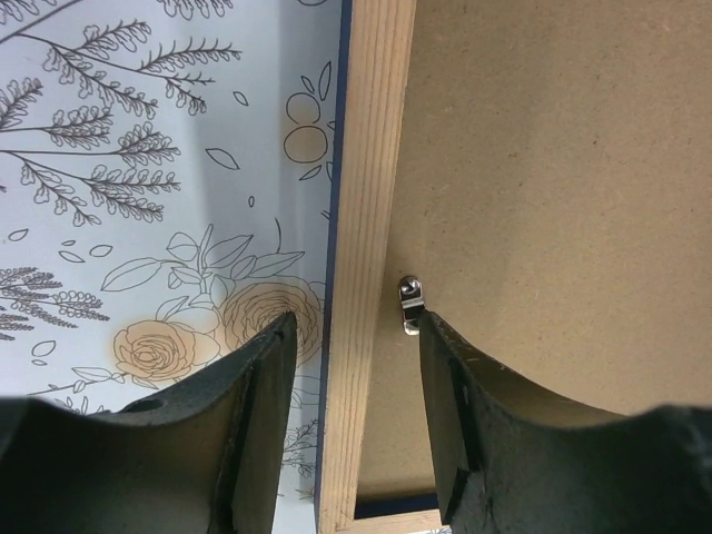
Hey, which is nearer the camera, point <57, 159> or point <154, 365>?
Comparing how far point <57, 159> and point <154, 365> are from the camera, the nearer is point <57, 159>.
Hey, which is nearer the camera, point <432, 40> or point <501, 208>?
Comparing how far point <432, 40> and point <501, 208> are from the camera, the nearer is point <432, 40>.
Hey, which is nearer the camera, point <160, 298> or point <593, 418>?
Comparing how far point <160, 298> and point <593, 418> are from the camera, the nearer is point <593, 418>.
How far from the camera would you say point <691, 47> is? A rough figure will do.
As far as I can tell, point <691, 47> is 13 cm from the camera.
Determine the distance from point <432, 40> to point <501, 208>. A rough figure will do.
The actual distance between point <432, 40> and point <501, 208> is close to 6 cm.
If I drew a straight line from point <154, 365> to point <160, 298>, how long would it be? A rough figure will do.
The segment joining point <154, 365> and point <160, 298> has a length of 3 cm.
